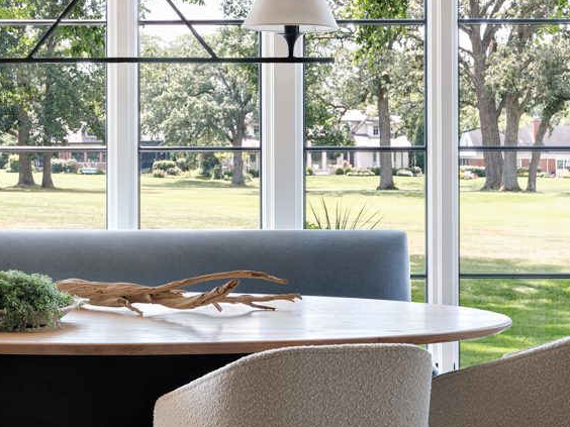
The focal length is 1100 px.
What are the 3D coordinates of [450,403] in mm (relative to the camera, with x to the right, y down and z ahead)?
(397, 465, 2805)

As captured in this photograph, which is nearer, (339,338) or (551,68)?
(339,338)

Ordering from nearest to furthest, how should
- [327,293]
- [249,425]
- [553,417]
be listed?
[249,425], [553,417], [327,293]

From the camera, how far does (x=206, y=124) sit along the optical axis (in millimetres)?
4417

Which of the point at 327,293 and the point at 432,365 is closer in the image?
the point at 432,365

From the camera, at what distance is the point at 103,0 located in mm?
4316

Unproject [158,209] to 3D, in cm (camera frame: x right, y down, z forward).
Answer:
(-51, -2, 439)

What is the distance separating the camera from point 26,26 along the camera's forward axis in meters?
4.21

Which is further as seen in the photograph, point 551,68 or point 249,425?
point 551,68

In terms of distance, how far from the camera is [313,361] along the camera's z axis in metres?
2.17

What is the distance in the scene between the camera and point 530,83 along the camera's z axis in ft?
15.0

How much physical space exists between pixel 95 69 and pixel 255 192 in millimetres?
813

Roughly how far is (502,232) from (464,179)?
26 centimetres

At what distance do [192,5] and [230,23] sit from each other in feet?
0.56

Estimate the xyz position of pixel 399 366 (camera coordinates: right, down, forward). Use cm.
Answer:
(22, 31, 227)

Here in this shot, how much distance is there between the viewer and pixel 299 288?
4.12 m

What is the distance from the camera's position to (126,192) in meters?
4.35

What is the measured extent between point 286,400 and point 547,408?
0.82 metres

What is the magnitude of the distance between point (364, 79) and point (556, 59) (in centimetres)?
77

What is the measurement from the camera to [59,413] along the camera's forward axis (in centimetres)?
281

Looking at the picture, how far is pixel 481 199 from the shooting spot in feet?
15.0

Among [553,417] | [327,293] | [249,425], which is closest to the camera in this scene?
[249,425]

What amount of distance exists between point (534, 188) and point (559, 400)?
6.49 feet
